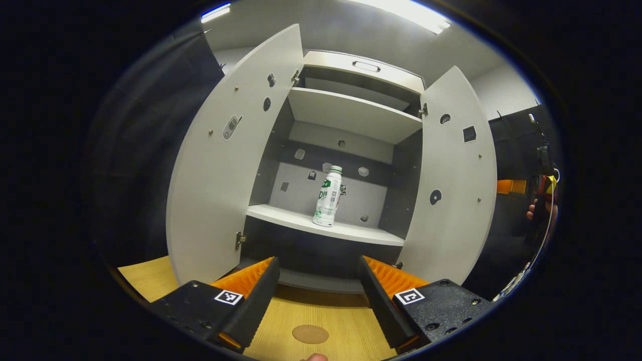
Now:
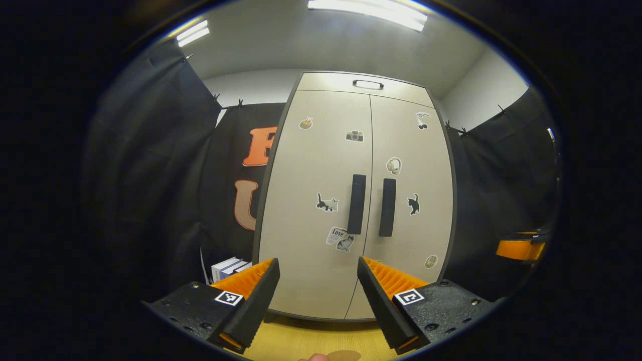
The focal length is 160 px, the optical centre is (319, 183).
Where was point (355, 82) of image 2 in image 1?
[354, 63]
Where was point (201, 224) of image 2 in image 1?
hidden
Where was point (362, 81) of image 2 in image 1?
[361, 63]
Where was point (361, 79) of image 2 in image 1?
[361, 61]
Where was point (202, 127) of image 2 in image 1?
[203, 91]
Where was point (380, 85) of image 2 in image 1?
[377, 68]
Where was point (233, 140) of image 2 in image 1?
hidden
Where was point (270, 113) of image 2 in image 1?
hidden
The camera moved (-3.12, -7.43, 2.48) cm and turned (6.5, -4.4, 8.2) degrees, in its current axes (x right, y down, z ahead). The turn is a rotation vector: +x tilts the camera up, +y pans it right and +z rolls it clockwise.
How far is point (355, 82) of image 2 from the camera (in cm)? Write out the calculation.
Same point in image 1: (354, 63)
Lens distortion: too large to triangulate
Depth ~ 47.3 cm
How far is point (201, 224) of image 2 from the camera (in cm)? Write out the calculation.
Same point in image 1: hidden, so can't triangulate
Depth ~ 75.8 cm
